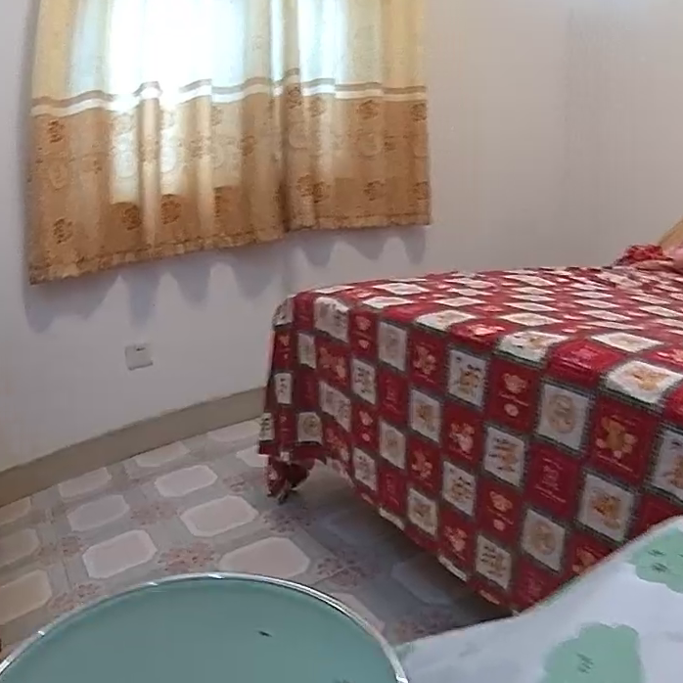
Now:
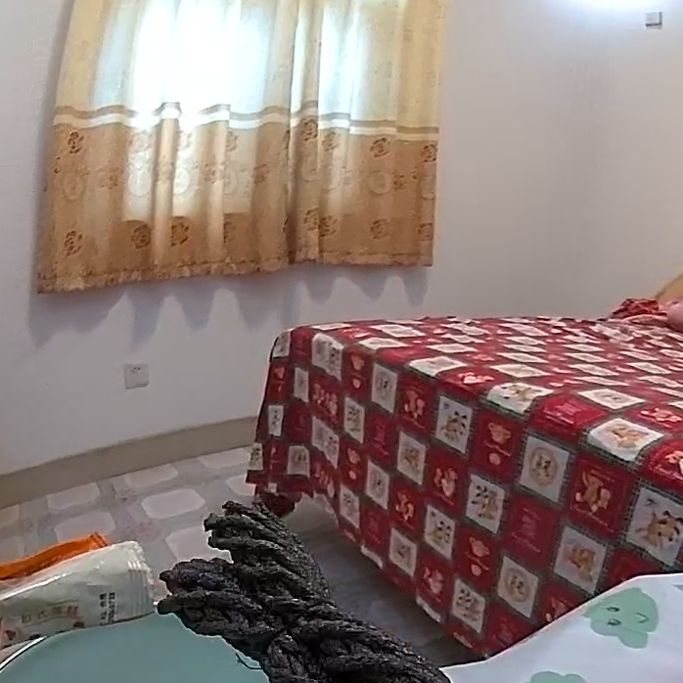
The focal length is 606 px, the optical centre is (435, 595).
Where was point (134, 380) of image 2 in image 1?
[137, 360]
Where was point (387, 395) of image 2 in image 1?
[397, 353]
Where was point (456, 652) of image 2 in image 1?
[483, 609]
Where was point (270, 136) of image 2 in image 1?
[254, 107]
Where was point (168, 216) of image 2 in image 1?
[158, 195]
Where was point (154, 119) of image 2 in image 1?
[134, 101]
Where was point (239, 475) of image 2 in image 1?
[251, 446]
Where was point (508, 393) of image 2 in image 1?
[521, 342]
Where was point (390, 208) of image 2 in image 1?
[383, 170]
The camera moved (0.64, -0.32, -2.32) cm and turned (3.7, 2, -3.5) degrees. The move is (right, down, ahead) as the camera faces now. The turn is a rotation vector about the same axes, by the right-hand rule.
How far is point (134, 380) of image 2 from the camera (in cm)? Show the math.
In image 1: (137, 360)
Lens distortion: too large to triangulate
Estimated depth ~ 183.6 cm
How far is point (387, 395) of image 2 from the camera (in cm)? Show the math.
In image 1: (397, 353)
Lens distortion: too large to triangulate
Estimated depth ~ 104.1 cm
